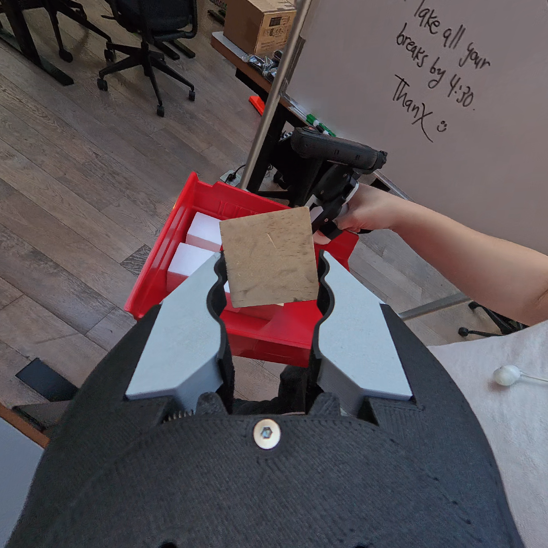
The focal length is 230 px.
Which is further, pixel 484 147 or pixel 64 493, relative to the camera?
pixel 484 147

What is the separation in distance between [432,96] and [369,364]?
0.73m

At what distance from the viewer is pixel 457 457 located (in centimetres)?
5.0

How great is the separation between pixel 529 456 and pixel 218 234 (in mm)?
368

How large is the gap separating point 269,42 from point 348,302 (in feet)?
4.02

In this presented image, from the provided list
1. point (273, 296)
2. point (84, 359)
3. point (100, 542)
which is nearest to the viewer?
point (100, 542)

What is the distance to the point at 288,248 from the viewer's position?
12.7 centimetres

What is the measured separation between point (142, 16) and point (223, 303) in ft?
6.57

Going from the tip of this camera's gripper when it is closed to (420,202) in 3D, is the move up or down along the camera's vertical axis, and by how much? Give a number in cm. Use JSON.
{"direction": "up", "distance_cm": 20.1}

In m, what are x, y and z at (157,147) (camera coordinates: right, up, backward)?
(-0.809, 0.872, -1.591)

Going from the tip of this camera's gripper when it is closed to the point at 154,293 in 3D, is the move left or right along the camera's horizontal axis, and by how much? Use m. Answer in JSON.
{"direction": "left", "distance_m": 0.128}

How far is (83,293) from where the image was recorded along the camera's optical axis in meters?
1.06

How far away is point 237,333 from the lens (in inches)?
8.70

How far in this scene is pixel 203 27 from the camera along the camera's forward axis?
257.2cm

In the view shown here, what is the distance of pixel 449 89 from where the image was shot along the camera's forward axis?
1.687 feet

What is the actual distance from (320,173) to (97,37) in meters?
2.26

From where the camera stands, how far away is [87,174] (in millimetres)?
1321

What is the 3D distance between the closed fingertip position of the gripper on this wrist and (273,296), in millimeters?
35

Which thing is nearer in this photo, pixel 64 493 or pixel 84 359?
pixel 64 493

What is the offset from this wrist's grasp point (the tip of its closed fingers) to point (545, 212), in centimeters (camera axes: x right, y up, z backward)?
(66.3, 13.6, -40.8)

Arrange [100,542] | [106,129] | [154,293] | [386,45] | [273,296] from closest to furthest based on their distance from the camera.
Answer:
[100,542]
[273,296]
[154,293]
[386,45]
[106,129]

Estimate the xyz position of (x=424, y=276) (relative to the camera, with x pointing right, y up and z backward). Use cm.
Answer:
(136.1, -2.2, -207.9)

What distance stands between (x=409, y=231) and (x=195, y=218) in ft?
1.02

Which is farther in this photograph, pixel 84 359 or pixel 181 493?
pixel 84 359

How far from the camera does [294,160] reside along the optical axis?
49.05 inches

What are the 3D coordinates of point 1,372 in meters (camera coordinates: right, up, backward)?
(-1.011, -0.364, -0.853)

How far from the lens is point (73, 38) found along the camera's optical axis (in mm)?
1752
